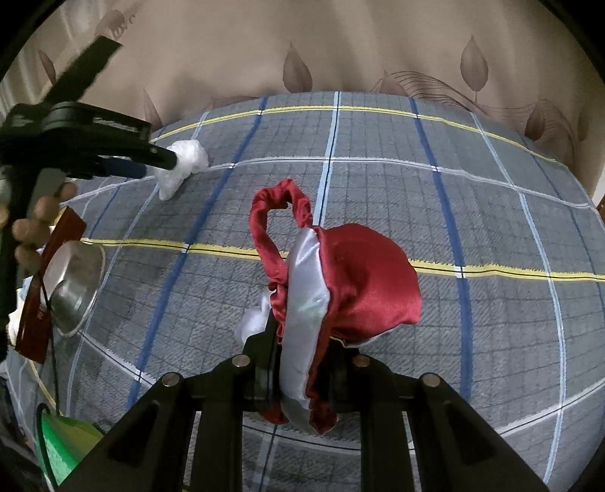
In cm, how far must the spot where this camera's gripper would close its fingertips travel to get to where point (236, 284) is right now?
5.3

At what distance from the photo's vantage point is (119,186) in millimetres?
275

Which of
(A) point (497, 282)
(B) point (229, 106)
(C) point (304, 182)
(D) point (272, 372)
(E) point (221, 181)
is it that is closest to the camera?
(D) point (272, 372)

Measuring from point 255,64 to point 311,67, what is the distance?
8.4 cm

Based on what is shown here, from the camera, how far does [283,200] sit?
9.4cm

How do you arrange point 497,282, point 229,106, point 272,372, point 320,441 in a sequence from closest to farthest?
point 272,372 → point 320,441 → point 497,282 → point 229,106

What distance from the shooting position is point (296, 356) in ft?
0.23

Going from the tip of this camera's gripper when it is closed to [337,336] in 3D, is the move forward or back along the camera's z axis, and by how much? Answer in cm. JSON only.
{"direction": "back", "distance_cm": 4.9}

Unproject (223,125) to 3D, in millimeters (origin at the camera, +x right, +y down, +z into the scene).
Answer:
(-111, -189, 283)

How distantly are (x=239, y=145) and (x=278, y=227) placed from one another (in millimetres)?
147

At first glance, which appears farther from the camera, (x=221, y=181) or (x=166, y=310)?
(x=221, y=181)

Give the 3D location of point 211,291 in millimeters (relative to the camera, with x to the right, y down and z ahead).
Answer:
(-62, 24, 151)

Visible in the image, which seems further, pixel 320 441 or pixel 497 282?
pixel 497 282

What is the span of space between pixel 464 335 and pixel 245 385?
12.3cm

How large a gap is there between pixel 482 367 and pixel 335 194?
166 millimetres

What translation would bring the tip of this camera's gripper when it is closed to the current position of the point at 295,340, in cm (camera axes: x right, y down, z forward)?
(-0.3, -1.0, -5.8)

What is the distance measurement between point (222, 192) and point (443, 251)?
19.5 centimetres

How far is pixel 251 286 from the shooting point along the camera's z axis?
14.9 centimetres

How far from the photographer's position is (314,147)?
8.83 inches

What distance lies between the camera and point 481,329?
0.11 meters

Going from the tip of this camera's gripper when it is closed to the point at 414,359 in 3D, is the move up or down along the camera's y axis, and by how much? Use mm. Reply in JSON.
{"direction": "down", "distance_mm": 20}

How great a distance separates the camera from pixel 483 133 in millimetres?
212

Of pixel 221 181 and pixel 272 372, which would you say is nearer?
pixel 272 372

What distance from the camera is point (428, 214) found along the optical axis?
0.522 ft

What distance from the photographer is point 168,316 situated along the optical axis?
14.5 cm

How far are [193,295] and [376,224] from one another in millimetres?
140

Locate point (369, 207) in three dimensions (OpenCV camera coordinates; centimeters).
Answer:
(5.2, -3.8, 17.0)
